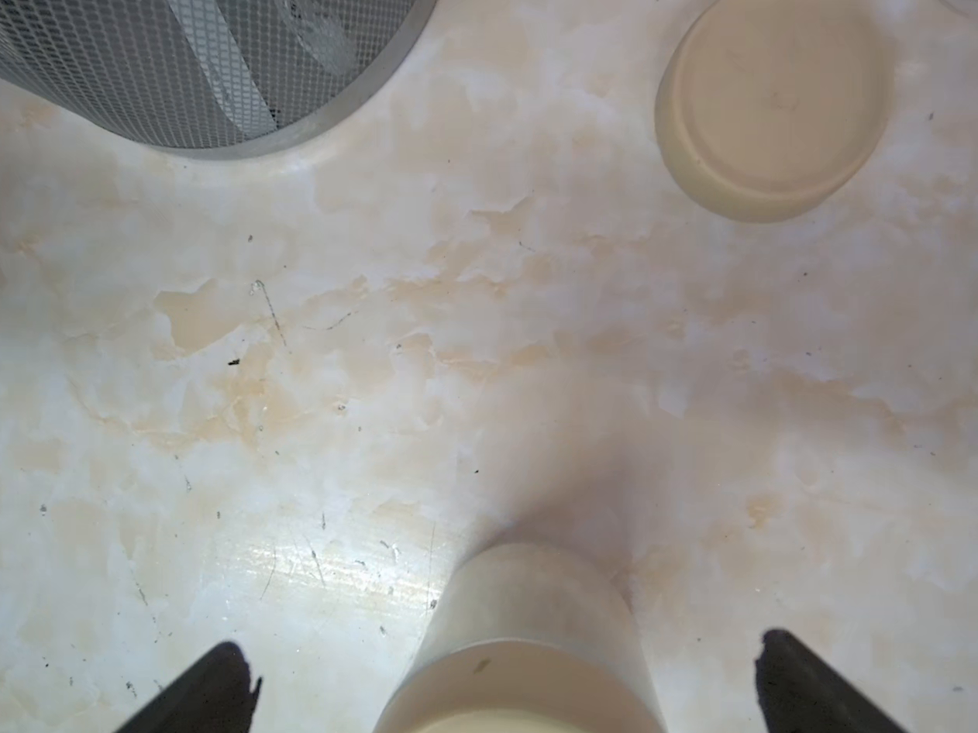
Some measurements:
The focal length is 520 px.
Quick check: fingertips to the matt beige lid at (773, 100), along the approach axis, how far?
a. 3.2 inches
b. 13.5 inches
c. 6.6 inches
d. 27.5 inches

c

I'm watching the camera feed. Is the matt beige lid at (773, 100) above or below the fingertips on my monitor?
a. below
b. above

b

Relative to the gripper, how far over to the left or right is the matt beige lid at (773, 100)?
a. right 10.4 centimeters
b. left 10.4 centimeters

a

